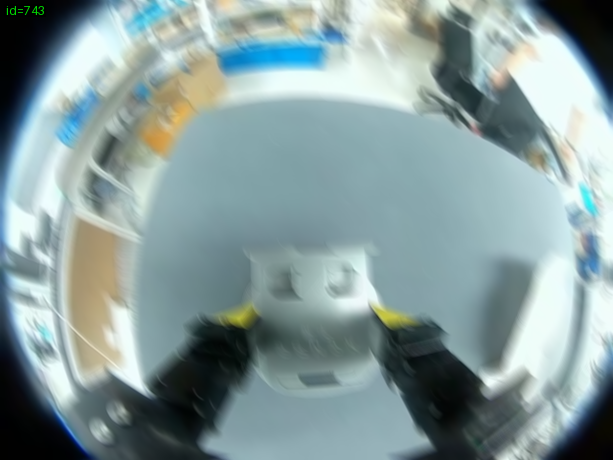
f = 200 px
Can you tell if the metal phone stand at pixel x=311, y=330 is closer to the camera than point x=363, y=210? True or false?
true

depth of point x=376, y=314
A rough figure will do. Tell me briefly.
About 10 cm.

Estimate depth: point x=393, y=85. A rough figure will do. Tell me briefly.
About 134 cm from the camera.

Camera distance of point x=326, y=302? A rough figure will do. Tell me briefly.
I'd say 10 cm.

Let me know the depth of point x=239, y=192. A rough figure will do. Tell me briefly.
23 cm.

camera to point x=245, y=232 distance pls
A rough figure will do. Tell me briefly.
I'd estimate 22 cm.

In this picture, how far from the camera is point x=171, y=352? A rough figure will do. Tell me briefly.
17 cm from the camera.

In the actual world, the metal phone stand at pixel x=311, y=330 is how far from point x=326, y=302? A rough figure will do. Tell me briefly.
Roughly 2 cm.

